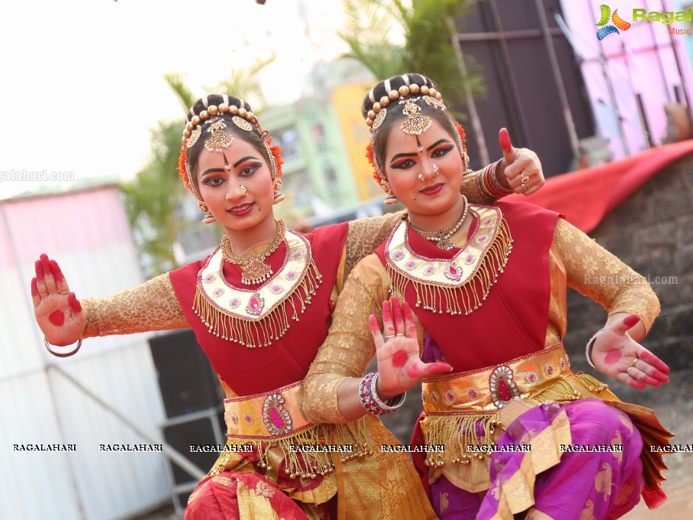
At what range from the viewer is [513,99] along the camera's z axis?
880cm

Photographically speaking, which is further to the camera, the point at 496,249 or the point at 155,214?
the point at 155,214

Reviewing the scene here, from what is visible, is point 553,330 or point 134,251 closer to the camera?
point 553,330

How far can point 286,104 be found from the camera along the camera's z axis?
24054 millimetres

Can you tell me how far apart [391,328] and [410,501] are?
78cm

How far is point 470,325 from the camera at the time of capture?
8.75 ft

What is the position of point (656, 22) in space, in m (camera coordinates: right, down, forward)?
(3.04, -2.33, 7.63)

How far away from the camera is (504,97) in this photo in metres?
8.78

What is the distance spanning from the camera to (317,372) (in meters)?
2.71

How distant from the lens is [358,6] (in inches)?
317

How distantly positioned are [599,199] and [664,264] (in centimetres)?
71

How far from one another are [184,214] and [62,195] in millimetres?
15351

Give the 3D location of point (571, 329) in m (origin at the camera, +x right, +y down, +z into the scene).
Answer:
(1.80, 0.55, 6.23)

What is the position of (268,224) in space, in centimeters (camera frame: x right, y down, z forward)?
(-30, -14, 305)

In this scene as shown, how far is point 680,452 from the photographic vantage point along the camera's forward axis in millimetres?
5186

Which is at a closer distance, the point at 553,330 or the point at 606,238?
the point at 553,330

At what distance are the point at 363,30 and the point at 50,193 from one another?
3500mm

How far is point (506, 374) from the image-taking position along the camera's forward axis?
2621mm

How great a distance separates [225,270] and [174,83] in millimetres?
6483

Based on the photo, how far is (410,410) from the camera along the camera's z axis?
6312 millimetres

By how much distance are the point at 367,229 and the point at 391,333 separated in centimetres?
81

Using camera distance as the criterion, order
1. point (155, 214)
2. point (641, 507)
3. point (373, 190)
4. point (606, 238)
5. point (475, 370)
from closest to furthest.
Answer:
1. point (475, 370)
2. point (641, 507)
3. point (606, 238)
4. point (155, 214)
5. point (373, 190)

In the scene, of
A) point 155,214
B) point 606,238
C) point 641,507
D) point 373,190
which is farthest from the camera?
point 373,190
